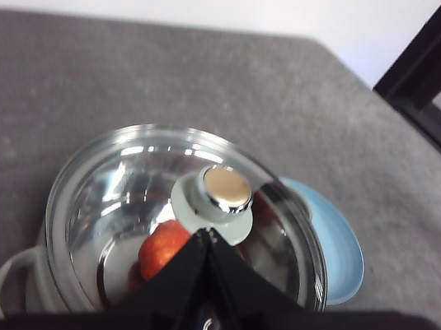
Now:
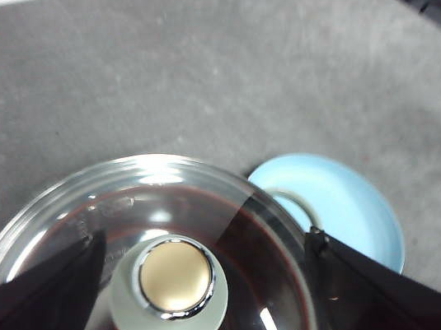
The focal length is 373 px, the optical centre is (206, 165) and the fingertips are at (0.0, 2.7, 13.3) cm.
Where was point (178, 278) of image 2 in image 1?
[228, 188]
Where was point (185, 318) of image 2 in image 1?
[232, 213]
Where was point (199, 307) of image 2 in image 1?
[242, 208]
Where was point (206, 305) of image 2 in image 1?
[242, 214]
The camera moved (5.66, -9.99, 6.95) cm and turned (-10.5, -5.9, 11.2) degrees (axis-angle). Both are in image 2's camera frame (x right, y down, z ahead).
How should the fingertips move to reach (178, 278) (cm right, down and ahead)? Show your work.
In image 1: (228, 188)
Lens distortion: small
Without the rotation = (228, 188) rotated by (10.5, 5.9, -11.2) degrees = (264, 111)
Parallax in y = 111 − 278 = -167 px
Pixels from centre = 111 − 165 = -54 px
Depth = (focal length × move down − pixels from centre × move ahead) / parallax = (373 × (-9.99) − (-54) × 6.95) / (-167) = (-3726.27 − (-375.3)) / (-167) = -3350.97 / (-167) = 20.1 cm
Right of the camera = (x − centre x) × depth / focal length = (178 − 206) × 20.1 / 373 = -1.5 cm
Down from the camera = (y − centre y) × depth / focal length = (278 − 165) × 20.1 / 373 = 6.1 cm
Offset = (right, down, depth) − fingertips = (-1.5, 6.1, 20.1) − (0.0, 2.7, 13.3) = (-1.5, 3.4, 6.8) cm
Would closing now pinch that exact spot? no
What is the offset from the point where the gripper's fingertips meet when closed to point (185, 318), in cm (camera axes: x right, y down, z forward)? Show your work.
In image 1: (232, 213)
Lens distortion: small
Without the rotation = (232, 213) rotated by (10.5, 5.9, -11.2) degrees = (273, 135)
Parallax in y = 135 − 318 = -183 px
Pixels from centre = 135 − 165 = -30 px
Depth = (focal length × move down − pixels from centre × move ahead) / parallax = (373 × (-9.99) − (-30) × 6.95) / (-183) = (-3726.27 − (-208.5)) / (-183) = -3517.77 / (-183) = 19.2 cm
Right of the camera = (x − centre x) × depth / focal length = (185 − 206) × 19.2 / 373 = -1.1 cm
Down from the camera = (y − centre y) × depth / focal length = (318 − 165) × 19.2 / 373 = 7.9 cm
Offset = (right, down, depth) − fingertips = (-1.1, 7.9, 19.2) − (0.0, 2.7, 13.3) = (-1.1, 5.2, 5.9) cm
Would closing now pinch that exact spot? no
